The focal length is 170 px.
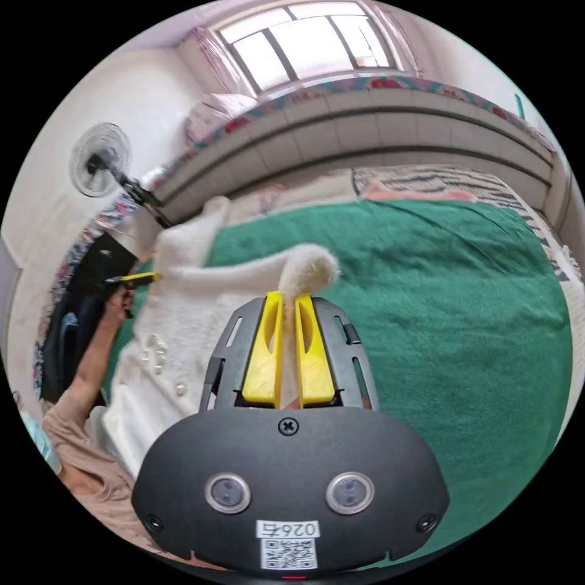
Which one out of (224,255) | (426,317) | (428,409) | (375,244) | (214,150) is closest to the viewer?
(428,409)

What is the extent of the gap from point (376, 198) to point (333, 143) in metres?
0.781

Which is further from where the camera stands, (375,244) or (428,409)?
(375,244)

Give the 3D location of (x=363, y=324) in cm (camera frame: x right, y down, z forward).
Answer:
(9.6, 4.0, 22.8)

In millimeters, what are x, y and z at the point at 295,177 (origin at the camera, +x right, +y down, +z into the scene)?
(-1, -807, 1008)

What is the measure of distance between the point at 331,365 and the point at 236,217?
2.219ft

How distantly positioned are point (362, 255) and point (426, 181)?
0.364 metres

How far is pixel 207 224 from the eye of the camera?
486 mm

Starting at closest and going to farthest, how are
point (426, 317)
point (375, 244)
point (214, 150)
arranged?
point (426, 317)
point (375, 244)
point (214, 150)

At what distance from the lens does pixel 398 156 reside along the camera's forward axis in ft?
2.402

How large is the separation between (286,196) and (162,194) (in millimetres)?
1454

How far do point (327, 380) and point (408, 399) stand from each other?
179mm

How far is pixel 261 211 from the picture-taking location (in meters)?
0.543

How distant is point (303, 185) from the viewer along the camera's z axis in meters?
0.527

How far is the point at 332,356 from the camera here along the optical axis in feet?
0.242

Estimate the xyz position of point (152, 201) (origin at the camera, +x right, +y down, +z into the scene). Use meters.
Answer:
(-1.340, -0.888, 1.126)

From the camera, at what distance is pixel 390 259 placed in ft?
0.847

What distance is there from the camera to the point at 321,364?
0.071 metres

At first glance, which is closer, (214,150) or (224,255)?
(224,255)

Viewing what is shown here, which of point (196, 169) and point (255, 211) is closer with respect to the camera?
point (255, 211)

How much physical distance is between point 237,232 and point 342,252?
1.078 feet

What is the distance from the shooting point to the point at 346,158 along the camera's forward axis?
2.738 ft

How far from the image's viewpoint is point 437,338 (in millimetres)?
176
